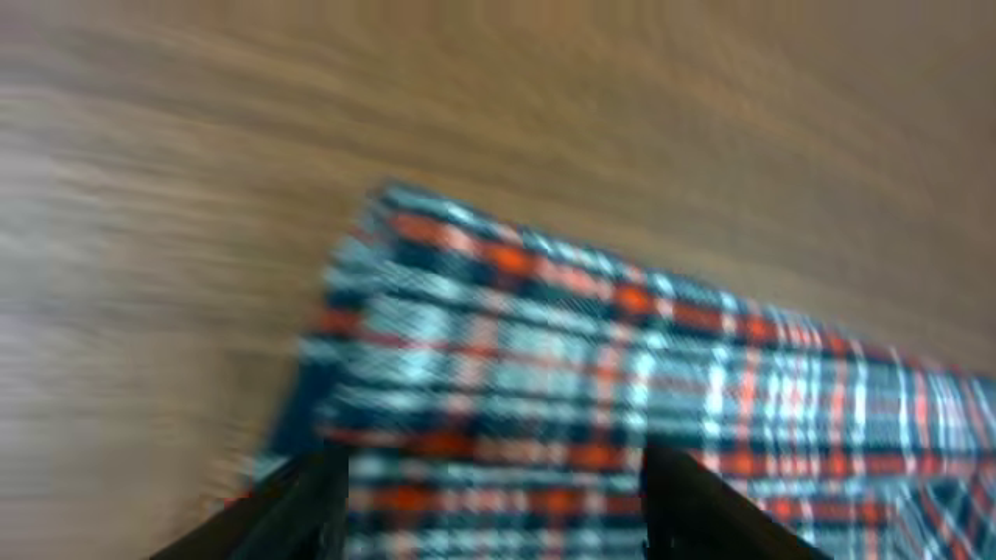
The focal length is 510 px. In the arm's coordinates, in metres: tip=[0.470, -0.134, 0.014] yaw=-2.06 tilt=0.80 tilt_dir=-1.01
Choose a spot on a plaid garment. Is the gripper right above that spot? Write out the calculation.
Plaid garment: at (509, 355)
Spot straight below the gripper: (447, 447)
Offset right in the picture ≈ 0.016 m
Offset up in the picture ≈ 0.022 m
Picture right, in the arm's axes = (cos(yaw), sin(yaw)) = (cos(-2.06), sin(-2.06)) = (-0.470, -0.883)
Picture up, in the arm's axes = (-sin(yaw), cos(yaw)) = (0.883, -0.470)
Move = offset right * picture right + offset up * picture up = 0.016 * (-0.470, -0.883) + 0.022 * (0.883, -0.470) = (0.012, -0.024) m
Goal = tip + move = (0.470, -0.134) + (0.012, -0.024) = (0.482, -0.158) m
Distance to move = sqrt(0.012^2 + (-0.024)^2) = 0.027 m
Lined up (within 0.02 m)? 0.027 >= 0.02, so no
